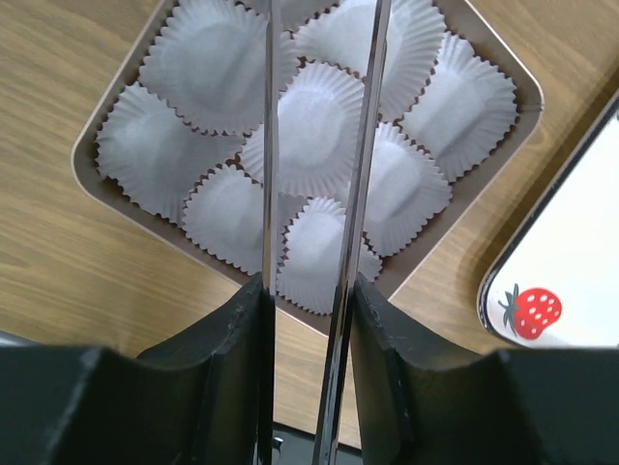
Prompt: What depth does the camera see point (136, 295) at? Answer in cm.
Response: 26.3 cm

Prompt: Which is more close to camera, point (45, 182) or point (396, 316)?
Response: point (396, 316)

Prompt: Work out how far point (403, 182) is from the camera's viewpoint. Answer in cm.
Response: 25.5 cm

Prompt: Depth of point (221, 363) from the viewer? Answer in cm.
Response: 7.3 cm

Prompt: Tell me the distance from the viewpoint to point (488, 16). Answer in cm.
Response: 23.6 cm

